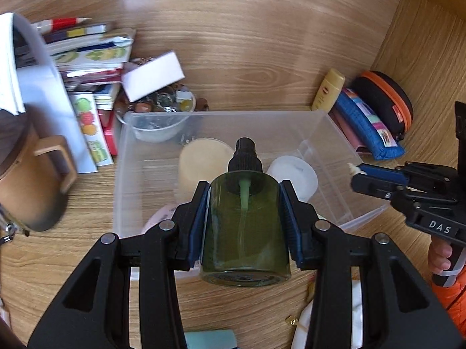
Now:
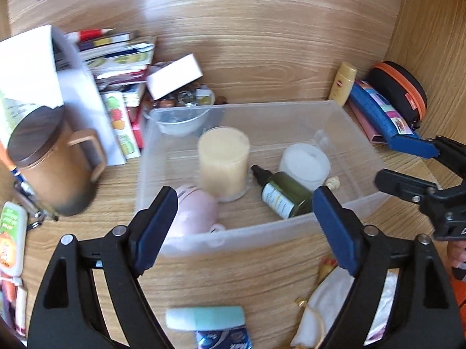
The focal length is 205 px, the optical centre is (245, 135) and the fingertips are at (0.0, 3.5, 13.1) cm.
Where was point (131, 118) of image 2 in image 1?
[103, 123]
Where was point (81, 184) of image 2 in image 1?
[50, 195]
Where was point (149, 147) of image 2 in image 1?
[124, 155]
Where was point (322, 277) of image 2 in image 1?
[311, 295]
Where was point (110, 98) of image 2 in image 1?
[81, 99]
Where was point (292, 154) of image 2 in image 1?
[279, 167]
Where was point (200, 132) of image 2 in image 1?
[179, 140]
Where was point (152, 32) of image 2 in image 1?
[132, 24]
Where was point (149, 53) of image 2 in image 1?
[127, 48]
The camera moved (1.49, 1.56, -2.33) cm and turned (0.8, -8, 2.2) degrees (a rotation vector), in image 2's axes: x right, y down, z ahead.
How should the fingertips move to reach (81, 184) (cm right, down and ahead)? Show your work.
In image 1: (50, 195)
Lens distortion: too large to triangulate
Depth ≈ 17.7 cm
Right of the camera ≈ -19.1 cm
Down from the camera ≈ 5.7 cm
Offset = (right, down, depth) - fingertips = (-19.1, 5.7, 17.7) - (0.0, 3.5, 13.1) = (-19.1, 2.2, 4.6) cm
Would the fingertips close on that exact spot? no
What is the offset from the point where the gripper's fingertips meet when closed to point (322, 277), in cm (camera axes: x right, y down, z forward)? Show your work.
In image 1: (311, 295)
Lens distortion: too large to triangulate
Depth ≈ 16.4 cm
Right of the camera ≈ 7.9 cm
Down from the camera ≈ 14.8 cm
Offset = (right, down, depth) - fingertips = (7.9, 14.8, 16.4) - (0.0, 3.5, 13.1) = (7.9, 11.3, 3.3) cm
Would the fingertips close on that exact spot? no
